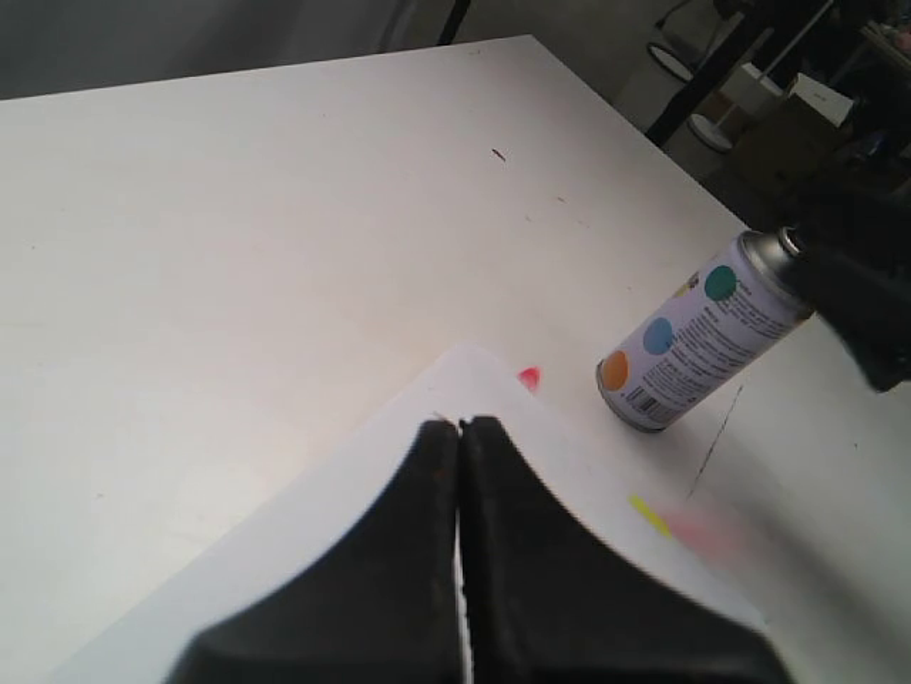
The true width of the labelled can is 5.6 cm.
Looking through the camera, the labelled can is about 37.2 cm away.
